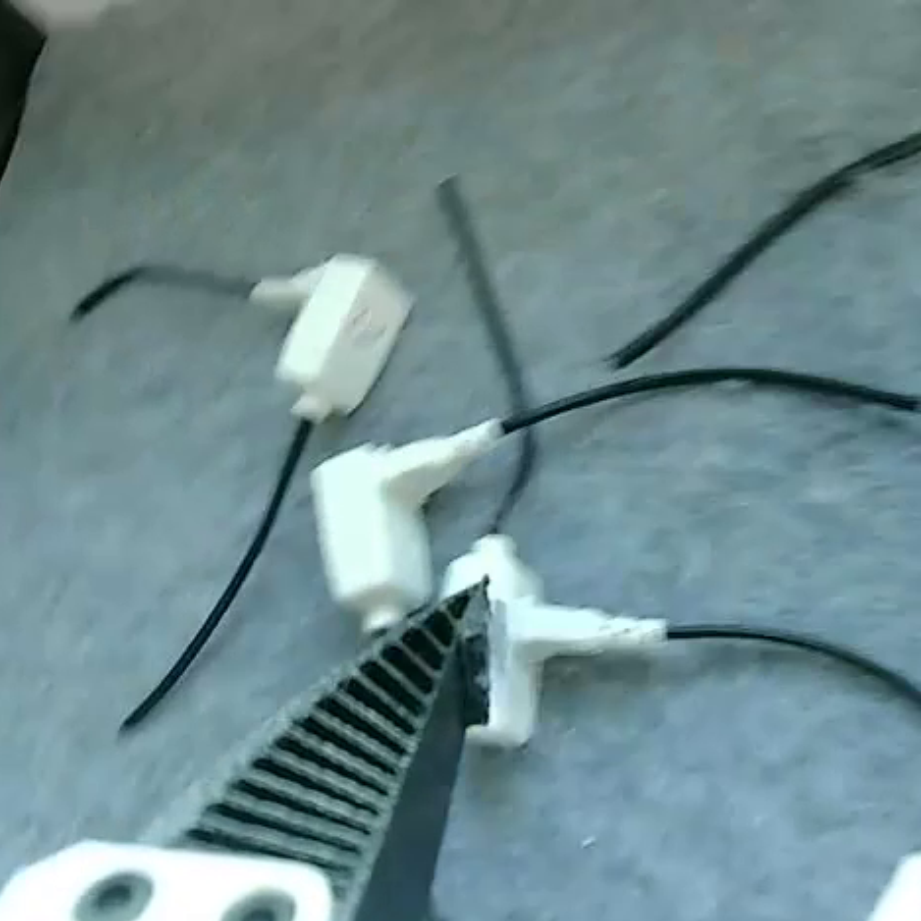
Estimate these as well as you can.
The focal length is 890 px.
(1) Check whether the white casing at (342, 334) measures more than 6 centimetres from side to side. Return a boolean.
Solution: False
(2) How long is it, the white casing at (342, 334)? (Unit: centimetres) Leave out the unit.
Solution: 6.1
